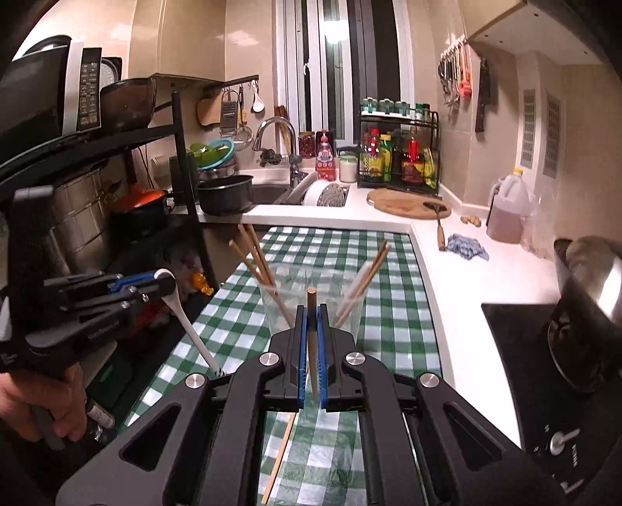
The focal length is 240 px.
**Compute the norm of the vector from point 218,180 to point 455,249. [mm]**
about 900 millimetres

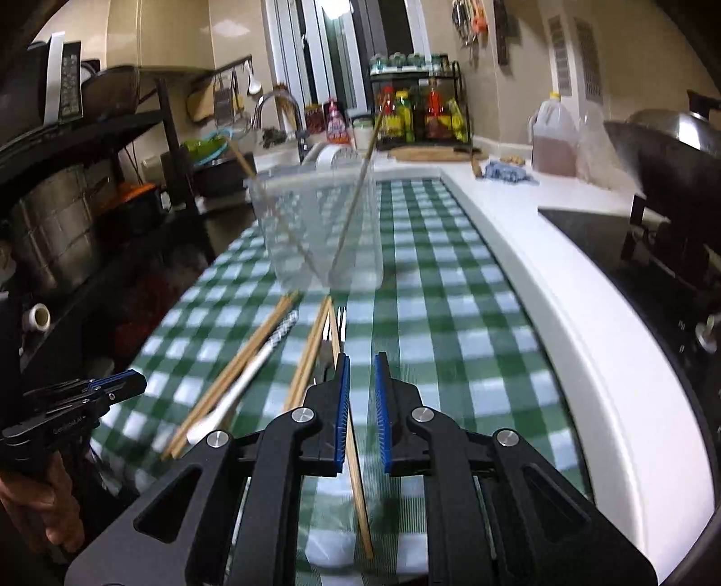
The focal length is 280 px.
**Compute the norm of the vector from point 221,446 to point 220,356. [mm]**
about 246 millimetres

